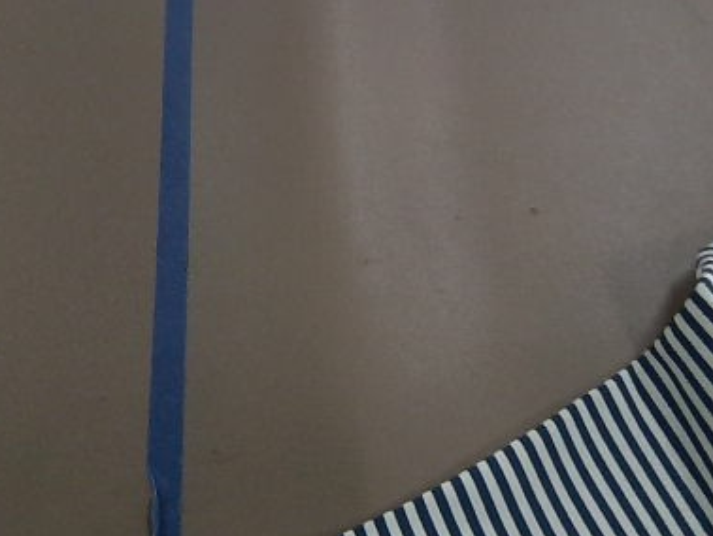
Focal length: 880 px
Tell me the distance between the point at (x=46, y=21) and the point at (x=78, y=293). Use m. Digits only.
0.108
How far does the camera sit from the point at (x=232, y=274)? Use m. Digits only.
0.285
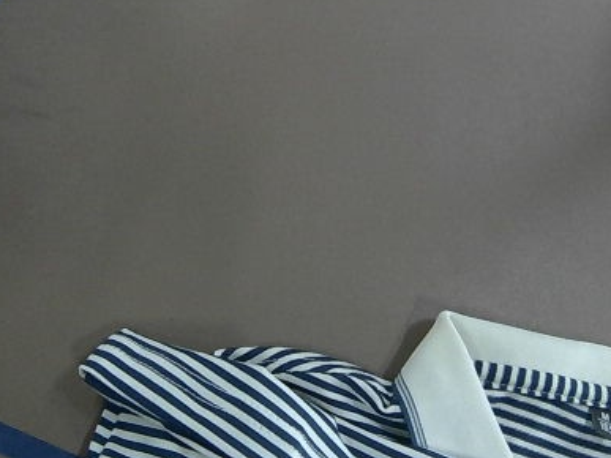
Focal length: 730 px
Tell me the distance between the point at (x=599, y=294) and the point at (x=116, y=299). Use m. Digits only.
0.230
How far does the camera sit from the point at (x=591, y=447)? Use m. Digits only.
0.329
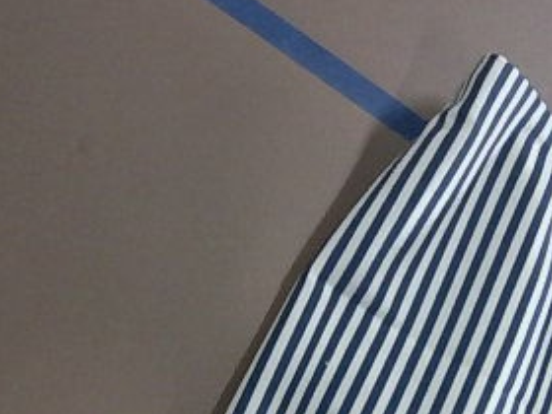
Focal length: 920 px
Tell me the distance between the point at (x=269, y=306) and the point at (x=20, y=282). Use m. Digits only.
0.071
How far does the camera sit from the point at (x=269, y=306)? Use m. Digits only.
0.279
